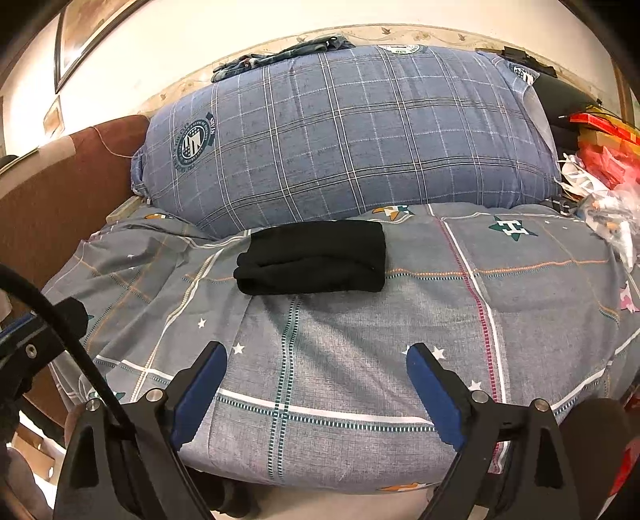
Comparing how far the surface at column 514, row 245 and the surface at column 273, row 399 are from the camera, the farther is the surface at column 514, row 245.
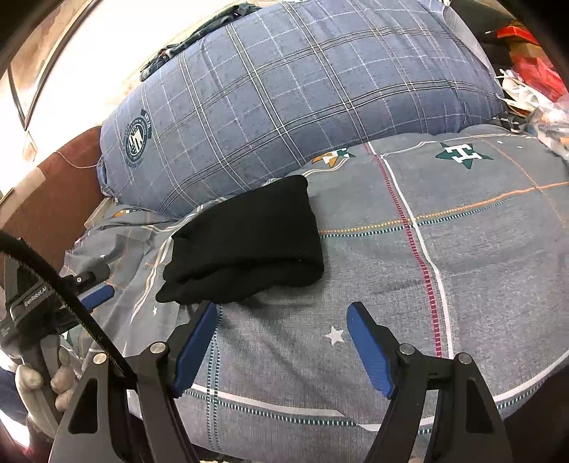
Comparing how far the surface at column 382, row 211 and the surface at column 378, row 99 are from the camera, the farther is the surface at column 378, row 99.
